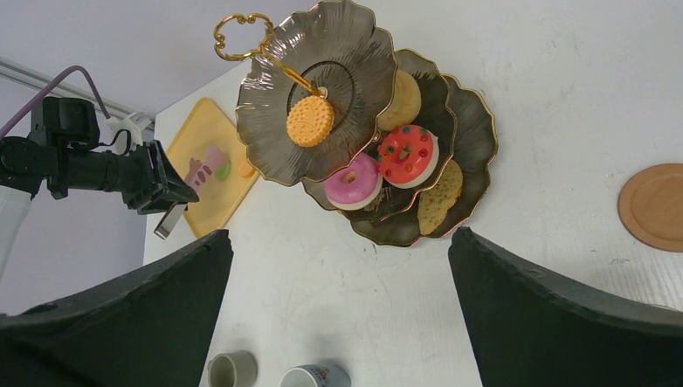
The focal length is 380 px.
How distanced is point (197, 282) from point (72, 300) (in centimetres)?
3.7

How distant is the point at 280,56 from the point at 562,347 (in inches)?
13.82

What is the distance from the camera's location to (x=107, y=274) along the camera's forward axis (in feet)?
2.766

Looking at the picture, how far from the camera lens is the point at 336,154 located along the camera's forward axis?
1.031 feet

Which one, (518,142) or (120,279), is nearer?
(120,279)

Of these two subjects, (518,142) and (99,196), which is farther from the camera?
(99,196)

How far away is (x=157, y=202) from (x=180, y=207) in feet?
0.125

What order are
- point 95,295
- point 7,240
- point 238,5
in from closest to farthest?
point 95,295 → point 7,240 → point 238,5

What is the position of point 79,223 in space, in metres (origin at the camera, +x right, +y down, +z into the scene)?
(-0.570, 0.065, 0.818)

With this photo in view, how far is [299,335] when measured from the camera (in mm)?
591

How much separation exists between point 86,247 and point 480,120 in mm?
838

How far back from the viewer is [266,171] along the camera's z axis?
345 mm

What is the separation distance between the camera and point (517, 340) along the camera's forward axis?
0.304 feet

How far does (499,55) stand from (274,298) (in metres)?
0.509

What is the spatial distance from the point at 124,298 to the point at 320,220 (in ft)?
1.774

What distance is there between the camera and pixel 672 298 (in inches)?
14.40

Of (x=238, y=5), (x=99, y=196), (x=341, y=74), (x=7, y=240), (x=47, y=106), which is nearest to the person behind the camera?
(x=341, y=74)

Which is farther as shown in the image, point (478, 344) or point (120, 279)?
point (478, 344)

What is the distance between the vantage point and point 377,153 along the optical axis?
1.415 ft

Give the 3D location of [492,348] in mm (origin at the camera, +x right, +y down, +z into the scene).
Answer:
(44, 45, 108)

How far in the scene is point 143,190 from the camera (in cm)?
58.3

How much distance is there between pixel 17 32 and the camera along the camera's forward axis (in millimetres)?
700

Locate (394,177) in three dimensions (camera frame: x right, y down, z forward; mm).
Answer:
(55, -17, 394)
